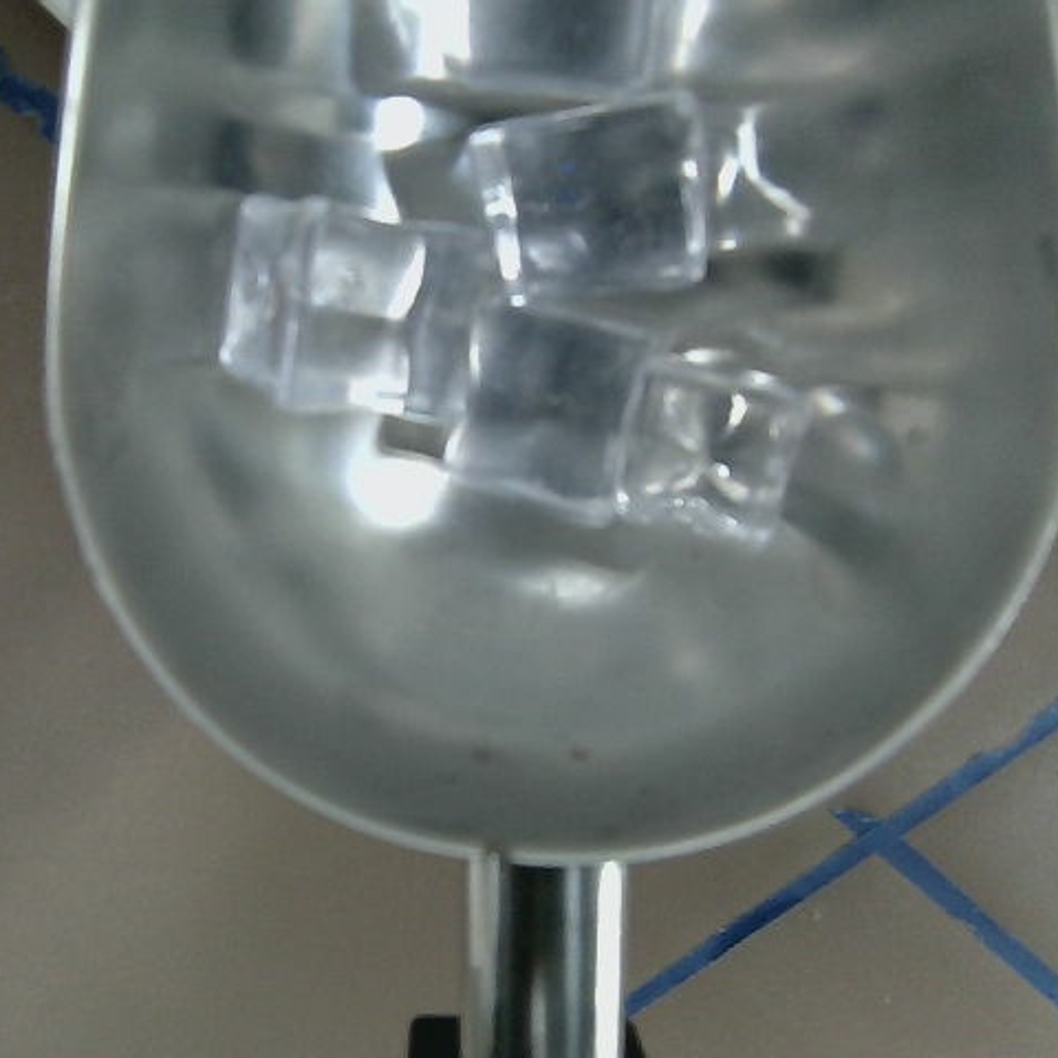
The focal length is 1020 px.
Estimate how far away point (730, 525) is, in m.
0.14
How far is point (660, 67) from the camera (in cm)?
15.1
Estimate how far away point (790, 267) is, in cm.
15.0
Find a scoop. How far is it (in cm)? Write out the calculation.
Location: (565, 682)
Opposite edges: (78, 529), (1056, 529)
Apparent size = 1056 - 78 = 978 px
True size ≈ 13.0 cm
Depth = focal length * true size / apparent size = 1020 * 13.0 / 978 = 13.6 cm
